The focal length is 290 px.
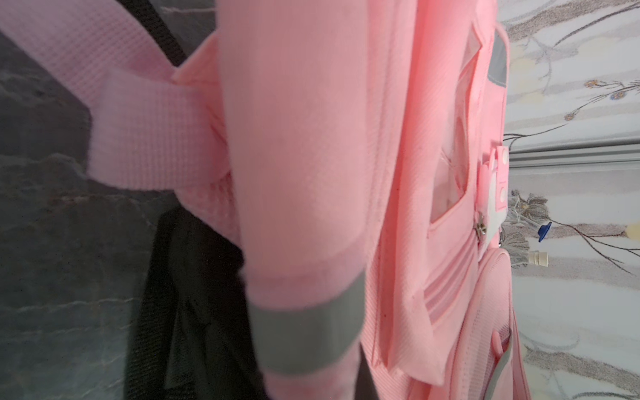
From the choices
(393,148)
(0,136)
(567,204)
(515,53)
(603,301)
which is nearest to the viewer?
(393,148)

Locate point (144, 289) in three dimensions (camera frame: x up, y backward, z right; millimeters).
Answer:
(-32, -116, -66)

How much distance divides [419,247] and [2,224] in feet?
0.411

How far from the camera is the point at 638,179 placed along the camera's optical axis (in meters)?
0.564

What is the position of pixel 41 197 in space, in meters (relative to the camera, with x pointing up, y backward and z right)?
(0.001, -0.097, -0.089)

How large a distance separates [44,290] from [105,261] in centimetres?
1.6

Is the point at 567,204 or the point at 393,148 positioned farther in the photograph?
the point at 567,204

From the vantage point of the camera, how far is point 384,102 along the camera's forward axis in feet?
0.199

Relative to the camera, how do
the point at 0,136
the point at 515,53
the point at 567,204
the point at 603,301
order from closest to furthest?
the point at 0,136 < the point at 515,53 < the point at 603,301 < the point at 567,204

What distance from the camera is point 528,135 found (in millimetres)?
642

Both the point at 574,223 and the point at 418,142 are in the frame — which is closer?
the point at 418,142

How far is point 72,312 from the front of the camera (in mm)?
105

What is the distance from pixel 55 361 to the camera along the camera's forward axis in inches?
4.03

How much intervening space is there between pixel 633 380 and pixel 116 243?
0.819m

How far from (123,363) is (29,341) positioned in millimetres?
30

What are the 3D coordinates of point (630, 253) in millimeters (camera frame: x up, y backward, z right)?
(-101, -549, 631)

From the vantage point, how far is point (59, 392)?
103mm

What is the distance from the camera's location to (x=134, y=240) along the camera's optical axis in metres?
0.116

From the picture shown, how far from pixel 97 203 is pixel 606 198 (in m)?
0.859

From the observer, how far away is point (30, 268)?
0.097 meters

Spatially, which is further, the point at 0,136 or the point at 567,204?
the point at 567,204

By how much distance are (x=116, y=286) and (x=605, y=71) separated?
687mm

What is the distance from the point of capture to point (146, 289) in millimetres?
116
